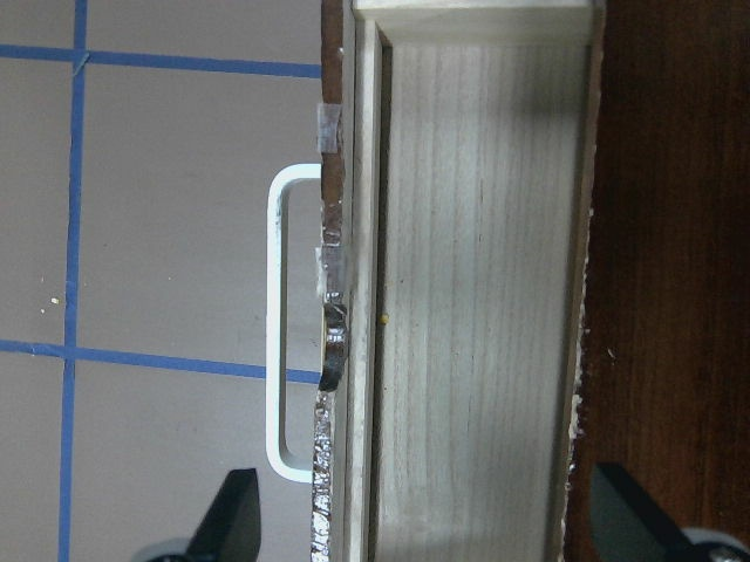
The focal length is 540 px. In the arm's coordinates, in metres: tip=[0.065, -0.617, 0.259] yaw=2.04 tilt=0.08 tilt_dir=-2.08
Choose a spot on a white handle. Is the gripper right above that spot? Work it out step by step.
White handle: pixel (293, 467)
Spot straight below the gripper: (414, 371)
Gap right in the picture ≈ -0.065 m
Gap up in the picture ≈ -0.047 m
Picture right, in the arm's axes = (cos(yaw), sin(yaw)) = (cos(2.04), sin(2.04)) = (-0.452, 0.892)
Picture up, in the arm's axes = (-sin(yaw), cos(yaw)) = (-0.892, -0.452)
Move = gap right × picture right + gap up × picture up = -0.065 × (-0.452, 0.892) + (-0.047) × (-0.892, -0.452) = (0.071, -0.037) m
Target = tip + move = (0.065, -0.617) + (0.071, -0.037) = (0.136, -0.654) m
Length of the move = √(0.071² + (-0.037)²) = 0.080 m
Lined up (within 0.02 m)? 0.080 ≥ 0.02, so no
